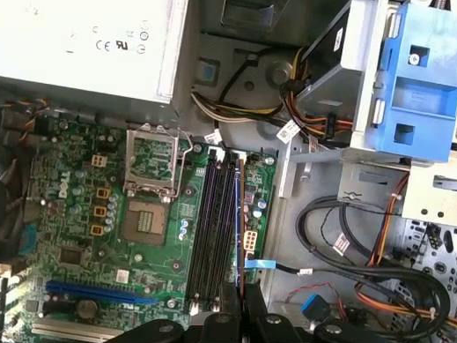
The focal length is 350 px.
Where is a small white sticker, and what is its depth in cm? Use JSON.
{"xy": [287, 133], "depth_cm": 31.8}
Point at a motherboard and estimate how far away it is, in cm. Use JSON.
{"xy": [128, 233], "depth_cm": 34.4}
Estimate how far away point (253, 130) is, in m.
0.353
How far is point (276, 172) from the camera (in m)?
0.354
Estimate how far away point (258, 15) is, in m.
0.200
